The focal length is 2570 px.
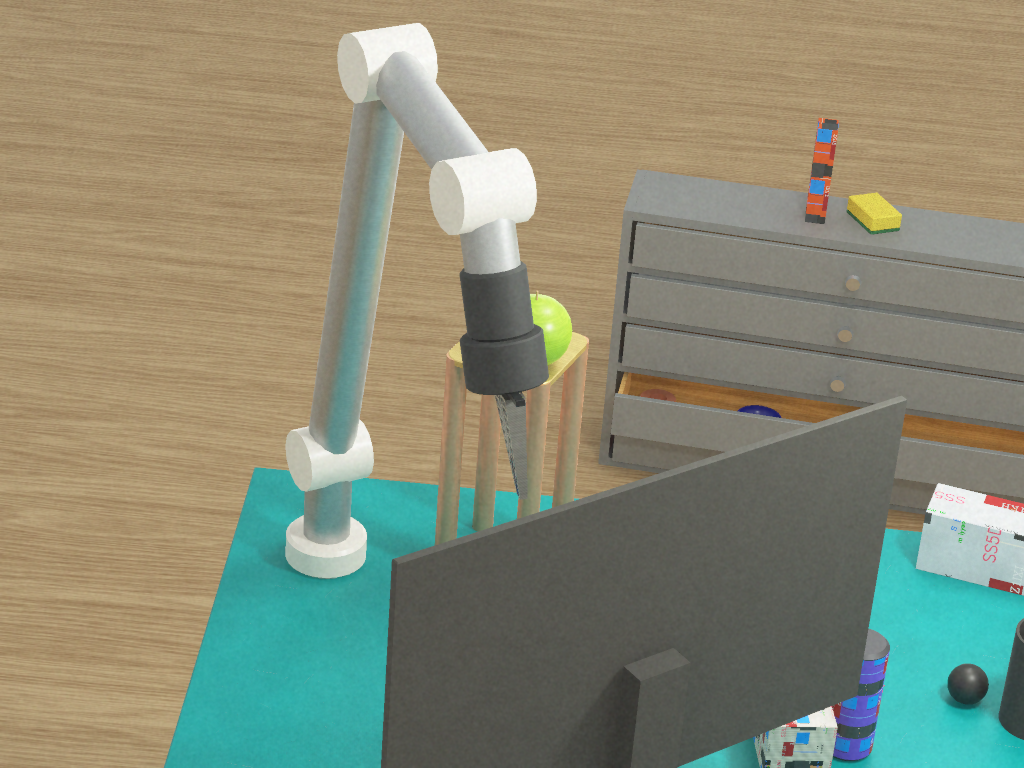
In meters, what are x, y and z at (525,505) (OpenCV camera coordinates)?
(0.014, 0.130, 2.740)

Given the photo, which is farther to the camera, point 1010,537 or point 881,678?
point 1010,537

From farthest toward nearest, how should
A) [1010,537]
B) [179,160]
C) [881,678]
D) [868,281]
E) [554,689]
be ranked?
[179,160], [868,281], [1010,537], [881,678], [554,689]

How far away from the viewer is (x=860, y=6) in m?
6.76

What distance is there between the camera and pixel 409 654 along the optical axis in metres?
2.08

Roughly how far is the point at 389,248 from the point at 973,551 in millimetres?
2687

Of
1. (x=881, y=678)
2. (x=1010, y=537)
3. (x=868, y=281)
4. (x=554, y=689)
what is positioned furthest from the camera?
(x=868, y=281)

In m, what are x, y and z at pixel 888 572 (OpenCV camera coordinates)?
(0.425, 0.213, 2.898)

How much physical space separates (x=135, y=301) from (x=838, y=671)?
9.614 ft

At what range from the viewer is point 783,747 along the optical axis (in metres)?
2.54

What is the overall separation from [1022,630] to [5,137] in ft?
11.80

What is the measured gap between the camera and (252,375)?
4913 mm

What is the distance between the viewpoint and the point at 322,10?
6.49 metres

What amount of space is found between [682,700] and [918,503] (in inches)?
95.47

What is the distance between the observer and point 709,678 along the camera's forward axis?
7.628 feet

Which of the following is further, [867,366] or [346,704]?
[867,366]

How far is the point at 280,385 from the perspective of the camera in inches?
192.44

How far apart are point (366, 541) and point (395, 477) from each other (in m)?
1.80

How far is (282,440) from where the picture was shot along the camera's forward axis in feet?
15.48

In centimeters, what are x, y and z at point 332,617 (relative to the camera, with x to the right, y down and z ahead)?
(-19.2, 25.0, 275.2)

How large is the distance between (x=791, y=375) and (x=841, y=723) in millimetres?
2009

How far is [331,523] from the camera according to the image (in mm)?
2795
